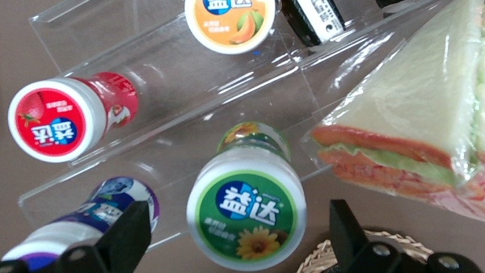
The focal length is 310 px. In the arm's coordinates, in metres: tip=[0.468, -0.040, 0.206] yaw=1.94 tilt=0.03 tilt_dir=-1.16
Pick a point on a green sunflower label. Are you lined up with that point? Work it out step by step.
Green sunflower label: pixel (247, 206)
Where the gripper would land: (242, 203)
Gap right in the picture ~ 0.004 m
Gap up in the picture ~ 0.007 m
Picture right, in the arm's axes = (cos(yaw), sin(yaw)) = (cos(1.94), sin(1.94)) = (-0.361, 0.933)
Picture up, in the arm's axes = (-sin(yaw), cos(yaw)) = (-0.933, -0.361)
Move = gap right * picture right + gap up * picture up = 0.004 * (-0.361, 0.933) + 0.007 * (-0.933, -0.361) = (-0.008, 0.001) m
Goal = tip + move = (0.468, -0.040) + (-0.008, 0.001) = (0.460, -0.039) m
Length of the move = sqrt((-0.008)**2 + 0.001**2) = 0.008 m
Lined up (within 0.02 m)? 0.008 < 0.02, so yes
